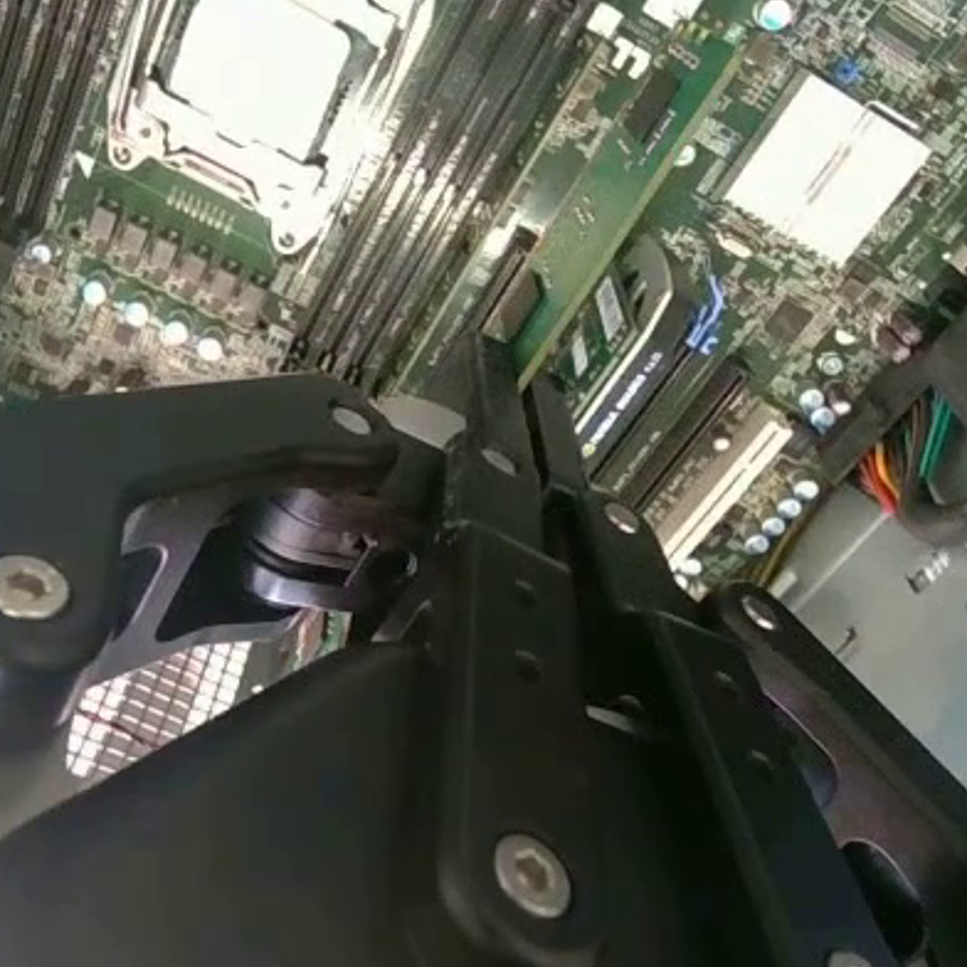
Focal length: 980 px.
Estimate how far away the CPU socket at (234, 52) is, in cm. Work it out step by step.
True span ≈ 7.7 cm
Endpoints: (132, 18), (391, 105)
Span in pixels = √((391 - 132)² + (105 - 18)²) = 273 px
Depth = focal length · true span / span in pixels = 980 · 7.7 / 273 = 27.6 cm
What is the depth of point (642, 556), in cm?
12.6
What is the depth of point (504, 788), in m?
0.071
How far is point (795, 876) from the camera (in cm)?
7.4
